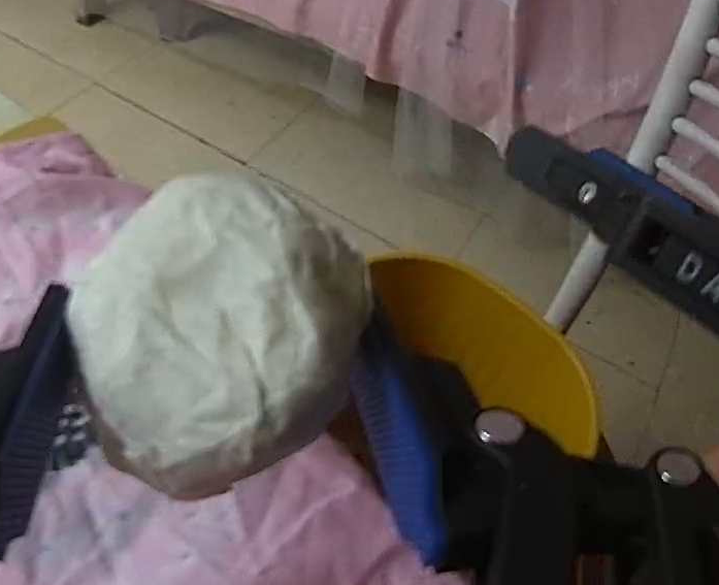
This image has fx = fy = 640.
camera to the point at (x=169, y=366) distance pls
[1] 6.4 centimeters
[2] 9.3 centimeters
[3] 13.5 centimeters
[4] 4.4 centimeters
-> 2
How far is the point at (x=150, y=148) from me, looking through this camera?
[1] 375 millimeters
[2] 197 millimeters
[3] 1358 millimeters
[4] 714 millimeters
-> 3
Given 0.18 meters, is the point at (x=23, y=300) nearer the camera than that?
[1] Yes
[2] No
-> 2
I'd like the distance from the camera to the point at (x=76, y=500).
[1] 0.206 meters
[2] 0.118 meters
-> 1
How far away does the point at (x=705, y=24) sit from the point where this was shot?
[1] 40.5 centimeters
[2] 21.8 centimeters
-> 1
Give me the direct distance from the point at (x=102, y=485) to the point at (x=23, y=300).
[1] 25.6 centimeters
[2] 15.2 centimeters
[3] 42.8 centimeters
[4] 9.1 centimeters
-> 4
